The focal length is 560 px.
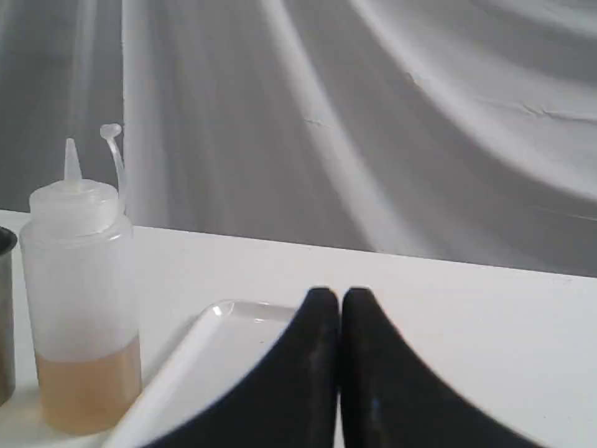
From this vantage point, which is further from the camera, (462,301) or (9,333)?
(462,301)

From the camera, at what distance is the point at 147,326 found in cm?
53.7

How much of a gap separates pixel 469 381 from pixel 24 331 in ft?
1.302

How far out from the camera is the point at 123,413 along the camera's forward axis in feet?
1.416

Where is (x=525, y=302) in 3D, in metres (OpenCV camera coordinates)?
(0.254, 0.087, 0.612)

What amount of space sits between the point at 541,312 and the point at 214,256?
0.386m

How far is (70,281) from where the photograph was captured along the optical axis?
37.6 cm

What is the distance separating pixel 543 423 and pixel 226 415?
0.435 metres

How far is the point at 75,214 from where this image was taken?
1.225ft

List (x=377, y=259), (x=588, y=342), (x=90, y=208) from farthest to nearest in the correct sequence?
(x=377, y=259)
(x=588, y=342)
(x=90, y=208)

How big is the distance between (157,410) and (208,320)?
0.426 ft

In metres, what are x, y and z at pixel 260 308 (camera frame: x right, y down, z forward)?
(-0.039, 0.087, 0.575)

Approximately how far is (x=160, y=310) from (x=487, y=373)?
0.317 m

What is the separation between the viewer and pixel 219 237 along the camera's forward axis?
75.3 cm

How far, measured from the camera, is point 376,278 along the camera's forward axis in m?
0.657

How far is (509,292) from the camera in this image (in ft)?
2.076

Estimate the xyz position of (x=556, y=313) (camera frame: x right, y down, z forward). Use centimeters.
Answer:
(27.9, 9.7, 59.0)

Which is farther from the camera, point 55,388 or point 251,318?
point 251,318

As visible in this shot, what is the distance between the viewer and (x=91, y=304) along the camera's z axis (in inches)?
15.24

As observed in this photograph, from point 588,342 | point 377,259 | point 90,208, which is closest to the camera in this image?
point 90,208

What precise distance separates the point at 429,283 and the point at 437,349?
0.136 meters

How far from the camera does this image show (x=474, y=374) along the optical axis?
49.0 cm

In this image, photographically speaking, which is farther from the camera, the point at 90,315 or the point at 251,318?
the point at 251,318
